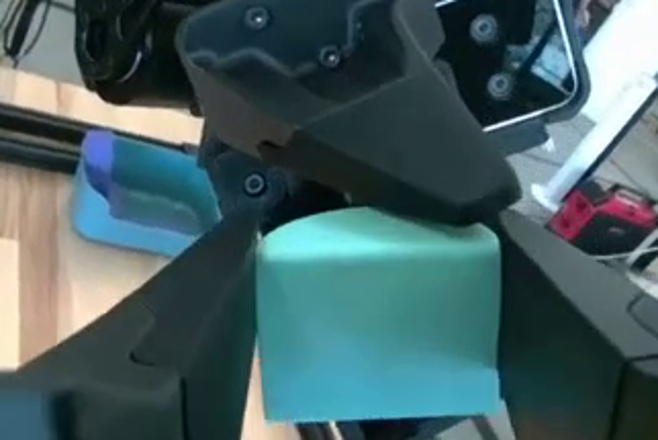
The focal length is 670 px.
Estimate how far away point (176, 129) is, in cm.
89.5
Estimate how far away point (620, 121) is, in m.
4.59
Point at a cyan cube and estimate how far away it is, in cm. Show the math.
Location: (379, 281)
Opposite edges: (379, 211), (379, 418)
Size in pixels = 418 − 211 = 207 px
Physical size ≈ 3.2 cm
Depth = focal length × physical size / size in pixels = 670 × 3.2 / 207 = 10.4 cm
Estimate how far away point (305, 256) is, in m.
0.10
